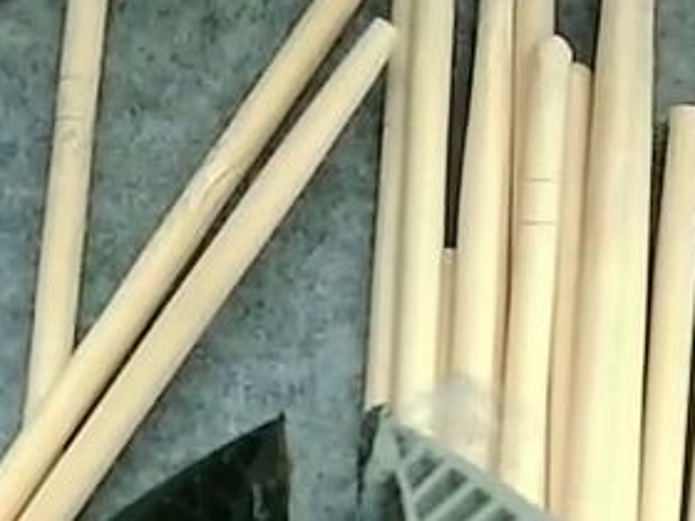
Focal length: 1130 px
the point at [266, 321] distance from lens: 14.7 centimetres.
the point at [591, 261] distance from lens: 14.3 centimetres.
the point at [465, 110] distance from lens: 14.7 centimetres.
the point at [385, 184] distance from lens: 14.5 centimetres.
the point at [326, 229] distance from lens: 14.9 centimetres.
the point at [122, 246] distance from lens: 14.9 centimetres.
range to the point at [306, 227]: 14.9 centimetres.
